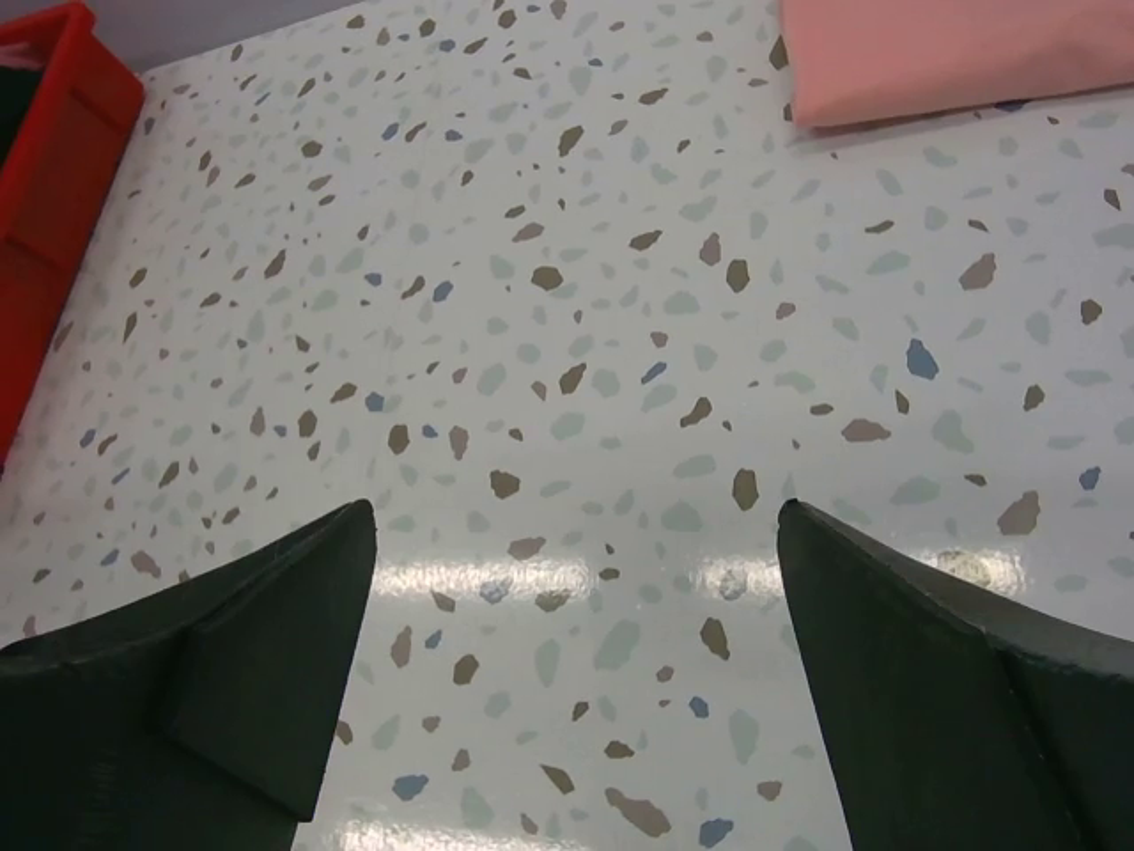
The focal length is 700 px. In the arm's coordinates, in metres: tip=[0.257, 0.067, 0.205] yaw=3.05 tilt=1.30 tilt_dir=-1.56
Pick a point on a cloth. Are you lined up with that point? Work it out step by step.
Cloth: pixel (872, 61)
Where the gripper would land if it went straight down: (722, 635)
Gap right in the image ≈ 0.106 m
Gap up in the image ≈ 0.275 m
Image right, in the arm's axes = (cos(yaw), sin(yaw)) = (cos(3.05), sin(3.05)) = (-0.996, 0.091)
Image up, in the arm's axes = (-sin(yaw), cos(yaw)) = (-0.091, -0.996)
Move = gap right * image right + gap up * image up = 0.106 * (-0.996, 0.091) + 0.275 * (-0.091, -0.996) = (-0.131, -0.264) m
Goal = tip + move = (0.257, 0.067) + (-0.131, -0.264) = (0.126, -0.197) m
Length of the move = sqrt((-0.131)^2 + (-0.264)^2) = 0.295 m
Lined up (within 0.02 m)? 0.295 >= 0.02, so no
